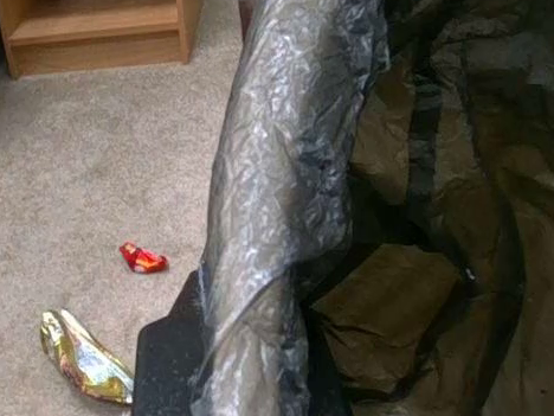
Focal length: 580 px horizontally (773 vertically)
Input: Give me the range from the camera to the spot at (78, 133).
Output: 0.985 m.
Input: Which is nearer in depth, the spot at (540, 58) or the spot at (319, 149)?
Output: The spot at (319, 149).
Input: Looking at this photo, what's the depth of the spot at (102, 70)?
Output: 1.147 m.
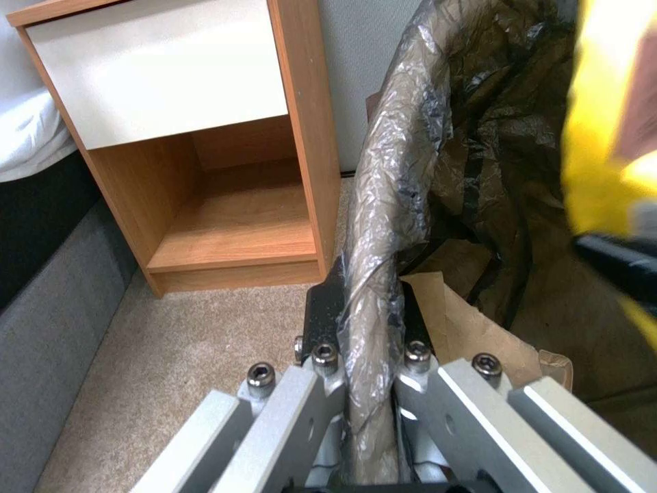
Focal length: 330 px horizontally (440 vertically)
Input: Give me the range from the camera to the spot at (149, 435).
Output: 0.514 m.
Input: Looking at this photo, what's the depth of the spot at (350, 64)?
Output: 0.753 m.
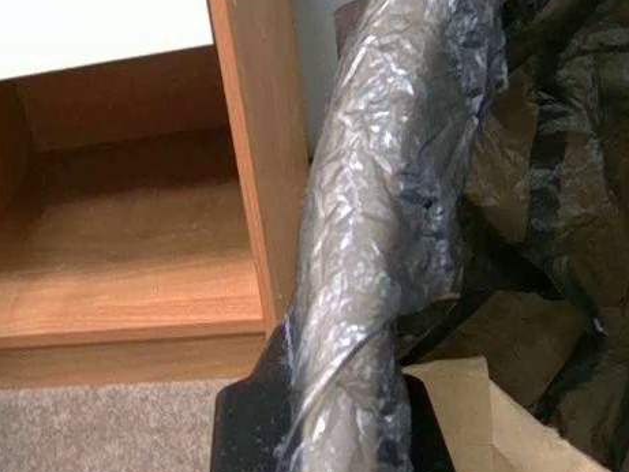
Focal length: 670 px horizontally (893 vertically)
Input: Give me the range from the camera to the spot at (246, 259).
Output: 0.664 m.
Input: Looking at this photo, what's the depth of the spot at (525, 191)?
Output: 0.209 m.
